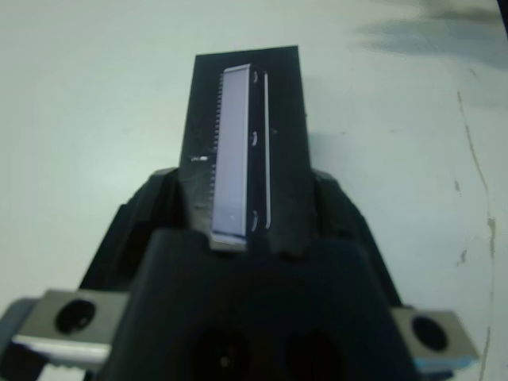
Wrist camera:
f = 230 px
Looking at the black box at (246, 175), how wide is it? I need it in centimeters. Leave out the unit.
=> 5.6
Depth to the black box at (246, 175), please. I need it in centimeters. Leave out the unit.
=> 9.5
